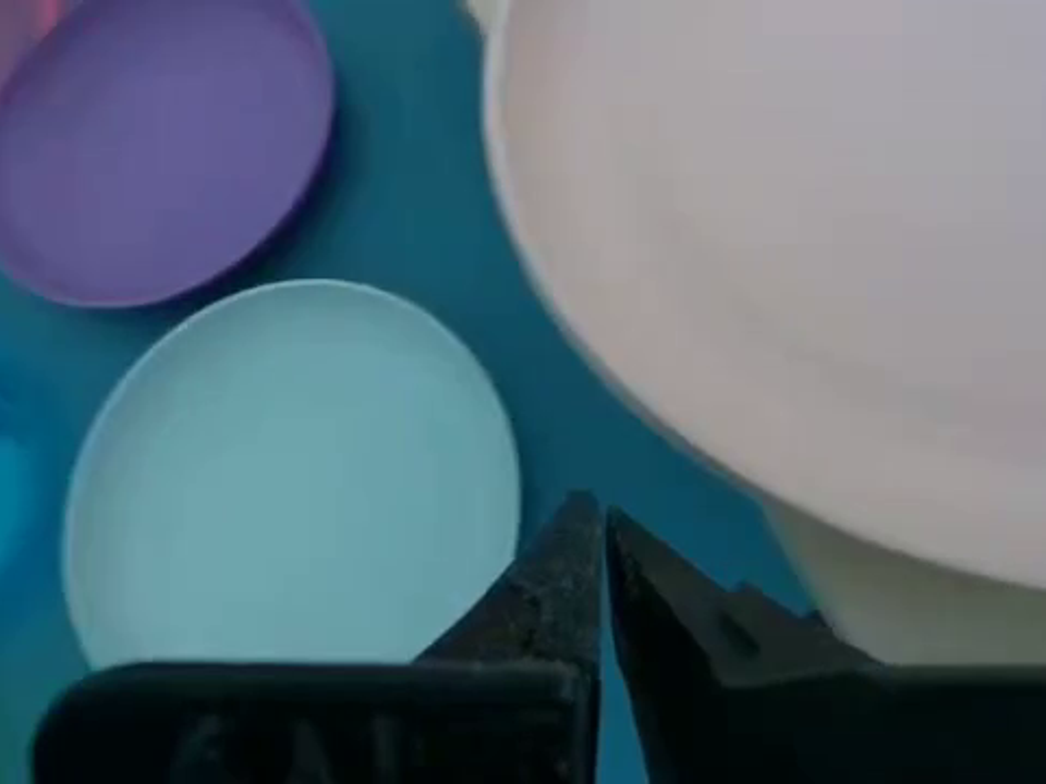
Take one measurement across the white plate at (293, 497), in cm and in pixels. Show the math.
Actual span ≈ 19.4 cm
Edge pixels: (75, 475), (517, 469)
Span in pixels = √((517 - 75)² + (475 - 469)²) = 442 px
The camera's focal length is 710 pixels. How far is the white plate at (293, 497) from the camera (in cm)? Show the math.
Distance from the camera = focal length · actual span / span in pixels = 710 · 19.4 / 442 = 31.2 cm
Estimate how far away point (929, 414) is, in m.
0.155
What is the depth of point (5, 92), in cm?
37.0
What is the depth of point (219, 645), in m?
0.298
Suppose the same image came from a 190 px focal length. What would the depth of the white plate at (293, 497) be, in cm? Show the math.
Distance from the camera = focal length · actual span / span in pixels = 190 · 19.4 / 442 = 8.3 cm
